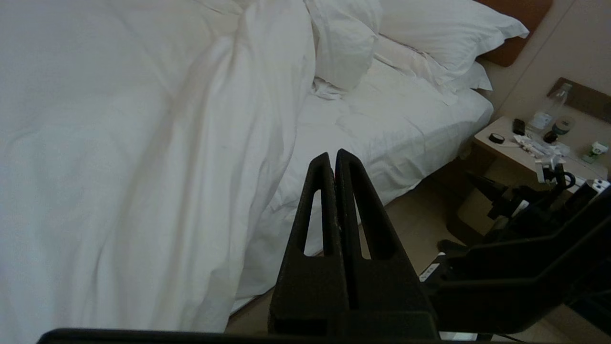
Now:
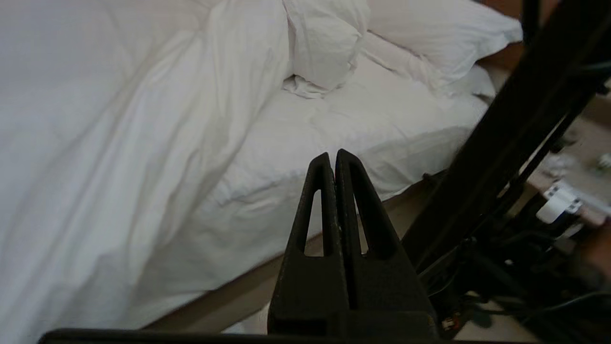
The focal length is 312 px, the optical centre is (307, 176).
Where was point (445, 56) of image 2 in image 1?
[448, 53]
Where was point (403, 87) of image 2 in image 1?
[410, 84]
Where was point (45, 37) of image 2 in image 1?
[69, 45]
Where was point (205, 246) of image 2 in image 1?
[258, 252]
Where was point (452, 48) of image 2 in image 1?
[455, 45]
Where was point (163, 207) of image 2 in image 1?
[247, 218]
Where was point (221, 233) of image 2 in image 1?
[272, 238]
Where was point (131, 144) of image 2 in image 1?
[213, 157]
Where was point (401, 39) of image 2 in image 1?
[404, 37]
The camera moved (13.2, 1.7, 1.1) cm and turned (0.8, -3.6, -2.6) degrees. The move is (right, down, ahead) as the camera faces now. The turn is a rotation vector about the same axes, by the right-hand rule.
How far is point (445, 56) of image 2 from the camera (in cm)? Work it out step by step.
Same point in image 1: (448, 53)
Lens distortion: small
Without the rotation = (448, 53) rotated by (-0.8, 3.6, 2.6) degrees = (477, 61)
Parallax in x = 477 - 445 = 32 px
Pixels from centre = 477 - 307 = 170 px
Depth = (focal length * move right - pixels from centre * move ahead) / parallax = (312 * 13.2 - 170 * 1.1) / 32 = (4118.4 - 187) / 32 = 3931.4 / 32 = 122.9 cm
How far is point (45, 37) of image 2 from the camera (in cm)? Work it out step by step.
Same point in image 1: (69, 45)
Lens distortion: small
Without the rotation = (69, 45) rotated by (-0.8, 3.6, 2.6) degrees = (106, 46)
Parallax in x = 106 - 45 = 61 px
Pixels from centre = 106 - 307 = -201 px
Depth = (focal length * move right - pixels from centre * move ahead) / parallax = (312 * 13.2 - (-201) * 1.1) / 61 = (4118.4 - (-221.1)) / 61 = 4339.5 / 61 = 71.1 cm
